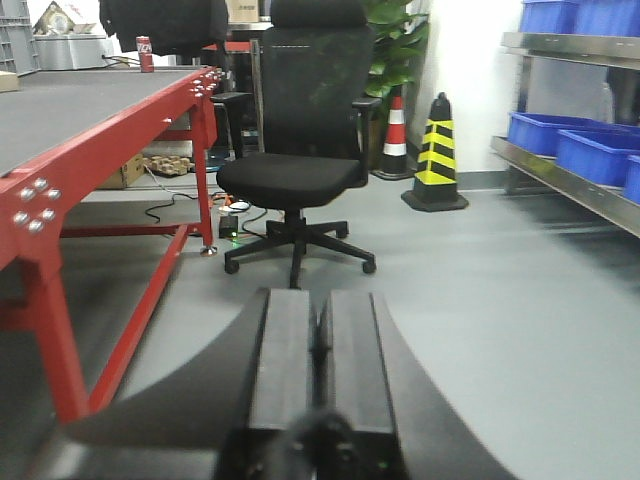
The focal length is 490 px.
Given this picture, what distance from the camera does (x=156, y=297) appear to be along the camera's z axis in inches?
64.20

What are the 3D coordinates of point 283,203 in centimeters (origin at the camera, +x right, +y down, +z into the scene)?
(-8.7, -4.9, 170.0)

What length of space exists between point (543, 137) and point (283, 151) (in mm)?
1236

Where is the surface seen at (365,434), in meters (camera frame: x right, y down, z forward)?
(0.009, 0.034, 0.077)

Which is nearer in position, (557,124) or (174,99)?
(174,99)

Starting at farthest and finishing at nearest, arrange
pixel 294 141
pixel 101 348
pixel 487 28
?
pixel 487 28 → pixel 294 141 → pixel 101 348

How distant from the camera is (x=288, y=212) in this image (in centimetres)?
194.8

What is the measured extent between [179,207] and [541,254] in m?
1.812

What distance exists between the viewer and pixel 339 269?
6.687 feet

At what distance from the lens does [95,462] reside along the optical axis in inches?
2.32

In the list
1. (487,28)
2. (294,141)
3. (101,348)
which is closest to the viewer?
(101,348)

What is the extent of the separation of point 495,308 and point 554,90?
1.577m

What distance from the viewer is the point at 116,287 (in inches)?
75.29

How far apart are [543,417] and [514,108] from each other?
73.44 inches

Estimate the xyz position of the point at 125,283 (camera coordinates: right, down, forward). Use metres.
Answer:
(-0.719, 0.259, 1.946)

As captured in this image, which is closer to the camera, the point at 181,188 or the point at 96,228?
the point at 96,228

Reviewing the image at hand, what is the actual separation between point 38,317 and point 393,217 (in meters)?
1.990

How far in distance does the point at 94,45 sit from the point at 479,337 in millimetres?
2025

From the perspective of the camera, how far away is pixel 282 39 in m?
2.062

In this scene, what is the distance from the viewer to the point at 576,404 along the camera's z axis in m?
1.309

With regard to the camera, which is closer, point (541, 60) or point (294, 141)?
point (294, 141)

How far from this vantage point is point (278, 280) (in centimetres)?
196.5

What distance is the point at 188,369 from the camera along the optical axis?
0.292ft
